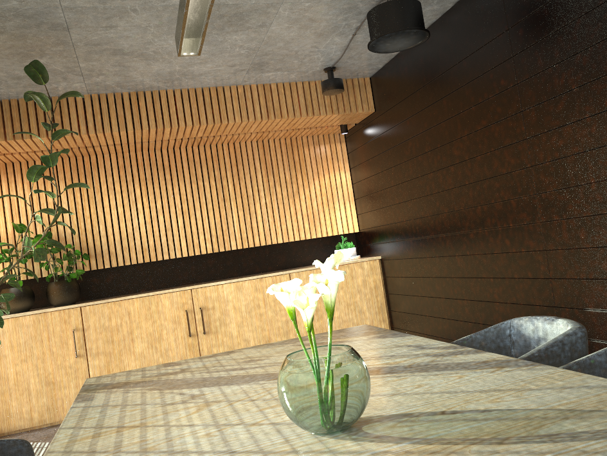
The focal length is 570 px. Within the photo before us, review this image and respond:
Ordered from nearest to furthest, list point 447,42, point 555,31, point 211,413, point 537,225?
point 211,413 → point 555,31 → point 537,225 → point 447,42

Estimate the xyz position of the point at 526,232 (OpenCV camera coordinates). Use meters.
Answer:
(1.80, 0.04, 4.60)

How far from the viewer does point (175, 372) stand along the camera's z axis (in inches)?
125

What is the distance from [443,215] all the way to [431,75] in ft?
4.64

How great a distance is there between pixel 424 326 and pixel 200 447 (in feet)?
16.6

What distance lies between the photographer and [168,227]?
24.2 ft

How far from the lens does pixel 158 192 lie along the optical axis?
24.2 feet

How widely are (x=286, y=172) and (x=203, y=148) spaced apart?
1168mm

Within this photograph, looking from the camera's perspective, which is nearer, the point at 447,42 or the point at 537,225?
the point at 537,225

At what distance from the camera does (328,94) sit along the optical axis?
6.53 meters

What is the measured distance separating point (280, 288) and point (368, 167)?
18.9 feet

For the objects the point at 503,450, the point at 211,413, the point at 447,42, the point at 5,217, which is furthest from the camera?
the point at 5,217

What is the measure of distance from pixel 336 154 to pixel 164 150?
239 centimetres

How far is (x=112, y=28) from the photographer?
4.60 metres

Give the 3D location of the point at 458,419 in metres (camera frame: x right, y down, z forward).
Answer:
(0.46, 0.57, 1.70)

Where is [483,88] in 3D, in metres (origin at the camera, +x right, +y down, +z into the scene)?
(1.55, -1.20, 4.88)

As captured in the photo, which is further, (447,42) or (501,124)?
(447,42)

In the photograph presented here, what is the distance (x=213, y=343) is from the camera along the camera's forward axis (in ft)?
22.4

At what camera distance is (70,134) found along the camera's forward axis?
606cm

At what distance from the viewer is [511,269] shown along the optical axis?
4.85m

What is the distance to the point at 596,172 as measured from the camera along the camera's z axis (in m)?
3.82

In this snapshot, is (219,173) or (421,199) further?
(219,173)

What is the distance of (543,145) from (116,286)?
537cm
